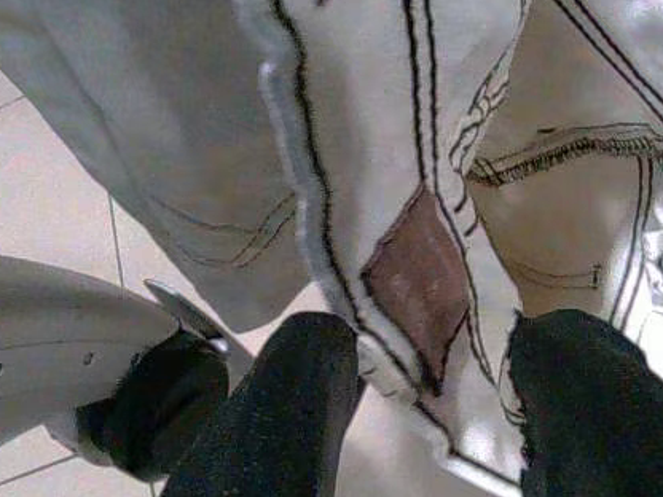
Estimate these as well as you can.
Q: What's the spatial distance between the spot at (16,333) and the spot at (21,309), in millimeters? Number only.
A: 12
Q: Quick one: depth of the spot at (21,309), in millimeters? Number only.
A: 280
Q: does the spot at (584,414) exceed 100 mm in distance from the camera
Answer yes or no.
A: no
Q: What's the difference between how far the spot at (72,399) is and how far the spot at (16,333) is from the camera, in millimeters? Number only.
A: 44
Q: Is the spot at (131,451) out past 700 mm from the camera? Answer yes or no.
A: no
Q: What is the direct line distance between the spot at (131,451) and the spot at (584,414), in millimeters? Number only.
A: 320
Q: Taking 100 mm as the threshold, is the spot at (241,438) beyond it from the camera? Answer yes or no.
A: no
